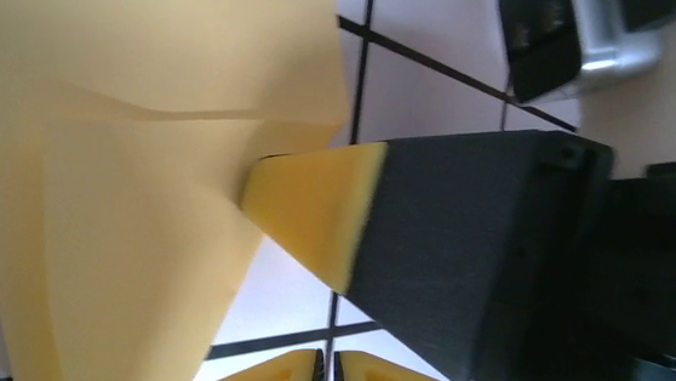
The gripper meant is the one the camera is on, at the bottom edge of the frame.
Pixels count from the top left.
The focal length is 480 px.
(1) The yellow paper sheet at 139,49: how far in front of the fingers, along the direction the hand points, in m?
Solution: Close to 0.044m.
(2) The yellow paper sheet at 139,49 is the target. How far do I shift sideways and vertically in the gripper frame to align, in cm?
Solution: Go 4.4cm left and 5.4cm up.
